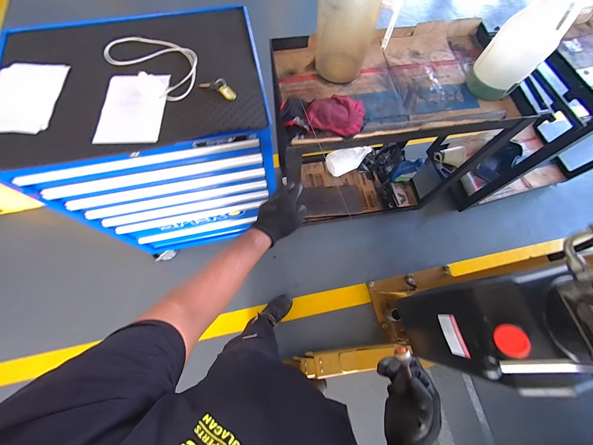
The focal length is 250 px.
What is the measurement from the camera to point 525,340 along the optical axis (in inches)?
14.53

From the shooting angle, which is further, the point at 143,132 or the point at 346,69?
the point at 346,69

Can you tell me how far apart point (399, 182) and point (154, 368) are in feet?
5.372

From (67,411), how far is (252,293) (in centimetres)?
128.4

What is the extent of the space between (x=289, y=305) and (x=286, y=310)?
1.23 inches

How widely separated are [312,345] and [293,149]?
1.060m

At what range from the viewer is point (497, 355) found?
0.417m

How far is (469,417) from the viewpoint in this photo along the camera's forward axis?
124.7cm

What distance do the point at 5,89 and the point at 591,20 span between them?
212.9cm

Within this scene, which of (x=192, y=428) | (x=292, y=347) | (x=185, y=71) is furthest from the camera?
(x=292, y=347)

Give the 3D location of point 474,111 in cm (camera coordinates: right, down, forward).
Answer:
(59.8, -37.2, 85.0)

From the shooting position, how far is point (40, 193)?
2.246ft

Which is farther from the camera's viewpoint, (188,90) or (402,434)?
(188,90)

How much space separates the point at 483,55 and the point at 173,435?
1192mm

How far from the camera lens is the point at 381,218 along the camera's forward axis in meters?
1.536

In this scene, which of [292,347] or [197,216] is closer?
[197,216]

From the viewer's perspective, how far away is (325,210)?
1.568 meters

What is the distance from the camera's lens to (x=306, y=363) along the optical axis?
48.24 inches

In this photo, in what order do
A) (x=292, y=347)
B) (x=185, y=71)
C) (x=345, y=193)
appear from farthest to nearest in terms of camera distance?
(x=345, y=193)
(x=292, y=347)
(x=185, y=71)

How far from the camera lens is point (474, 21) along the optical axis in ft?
3.234

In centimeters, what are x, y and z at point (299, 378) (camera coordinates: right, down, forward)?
(0.5, 31.7, 51.3)

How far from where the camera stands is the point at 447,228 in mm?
1617

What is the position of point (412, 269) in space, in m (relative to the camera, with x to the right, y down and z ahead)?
(0.661, 0.268, 1.451)
